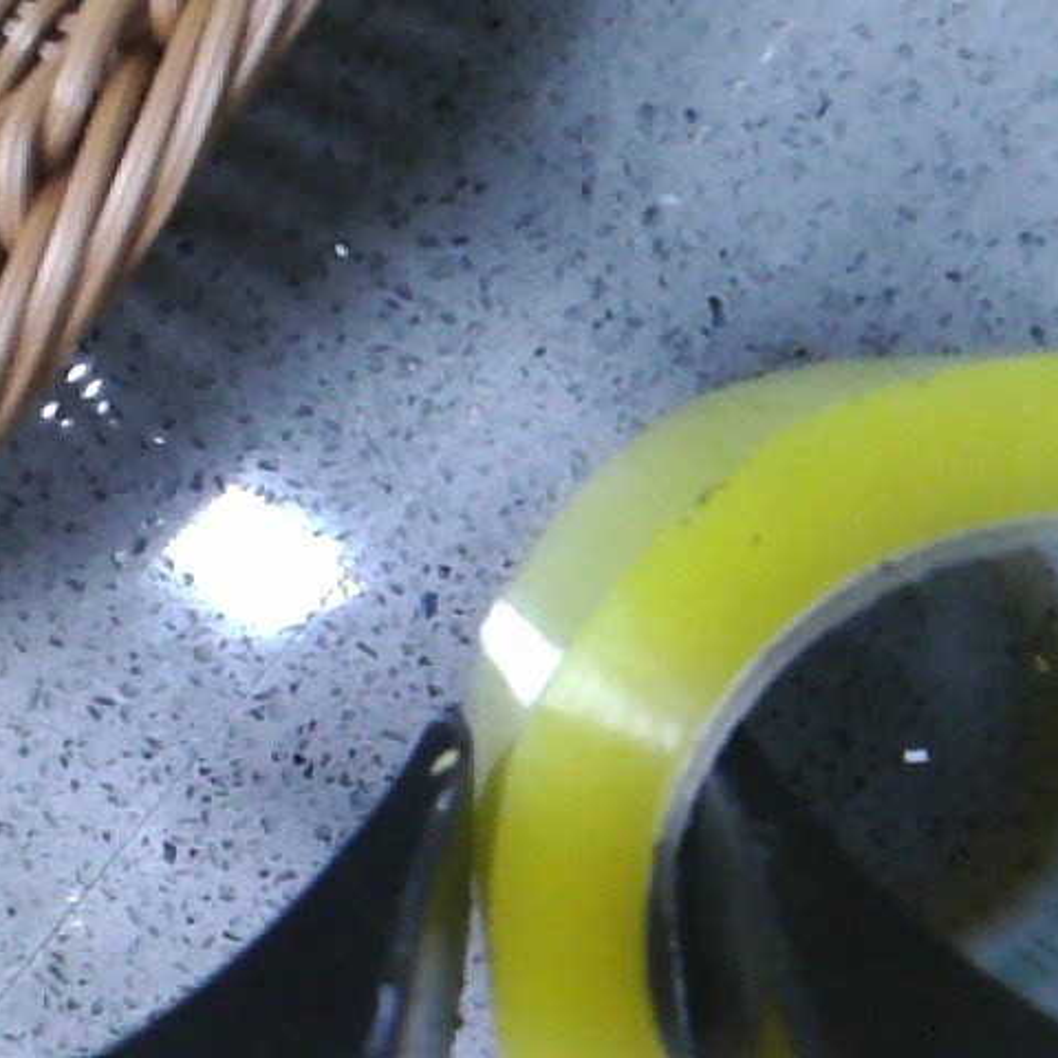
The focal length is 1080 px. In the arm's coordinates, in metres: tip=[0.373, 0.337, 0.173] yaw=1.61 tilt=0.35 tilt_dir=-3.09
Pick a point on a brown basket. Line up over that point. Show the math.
Brown basket: at (25, 142)
Going straight down, the gripper lands at: (561, 799)
Error right in the picture ≈ -0.045 m
Error up in the picture ≈ 0.066 m
Picture right, in the arm's axes = (cos(yaw), sin(yaw)) = (cos(1.61), sin(1.61)) = (-0.039, 0.999)
Picture up, in the arm's axes = (-sin(yaw), cos(yaw)) = (-0.999, -0.039)
Move = error right * picture right + error up * picture up = -0.045 * (-0.039, 0.999) + 0.066 * (-0.999, -0.039) = (-0.064, -0.048) m
Target = tip + move = (0.373, 0.337) + (-0.064, -0.048) = (0.309, 0.289) m
Length of the move = sqrt((-0.064)^2 + (-0.048)^2) = 0.080 m
Lined up before the move (within 0.02 m)? 0.080 >= 0.02, so no
